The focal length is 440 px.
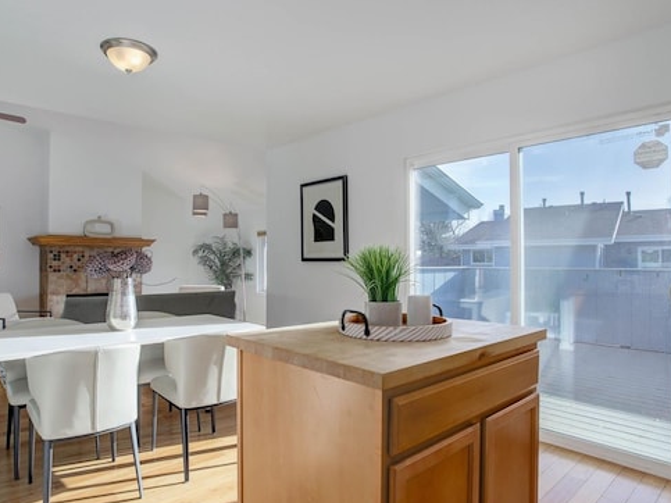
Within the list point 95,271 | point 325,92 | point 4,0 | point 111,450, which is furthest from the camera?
point 95,271

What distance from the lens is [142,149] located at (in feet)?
23.8

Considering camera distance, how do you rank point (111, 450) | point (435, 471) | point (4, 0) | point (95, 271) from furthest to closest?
point (95, 271), point (111, 450), point (4, 0), point (435, 471)

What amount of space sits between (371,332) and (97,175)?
731 cm

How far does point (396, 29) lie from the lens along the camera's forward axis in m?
2.42

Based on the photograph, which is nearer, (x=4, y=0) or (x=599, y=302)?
(x=4, y=0)

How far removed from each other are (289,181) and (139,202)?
430cm

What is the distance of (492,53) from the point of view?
272cm

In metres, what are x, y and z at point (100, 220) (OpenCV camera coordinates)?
(-3.92, -0.52, 7.17)

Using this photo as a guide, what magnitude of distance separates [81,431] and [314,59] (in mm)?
2390

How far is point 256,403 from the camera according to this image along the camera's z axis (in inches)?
52.8

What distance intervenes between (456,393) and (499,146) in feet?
7.56

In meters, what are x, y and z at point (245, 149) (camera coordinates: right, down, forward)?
(-1.28, -1.43, 6.19)

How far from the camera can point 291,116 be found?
12.5 ft

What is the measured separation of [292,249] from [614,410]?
3.03 meters

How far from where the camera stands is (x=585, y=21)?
93.7 inches

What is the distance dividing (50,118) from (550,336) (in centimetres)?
682

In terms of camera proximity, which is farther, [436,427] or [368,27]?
[368,27]

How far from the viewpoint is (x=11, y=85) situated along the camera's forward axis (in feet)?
9.79

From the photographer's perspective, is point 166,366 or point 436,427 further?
point 166,366

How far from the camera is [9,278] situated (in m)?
6.57

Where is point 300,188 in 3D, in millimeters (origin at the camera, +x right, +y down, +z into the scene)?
(-367, -648, 4560)

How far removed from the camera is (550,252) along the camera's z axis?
2.89 meters
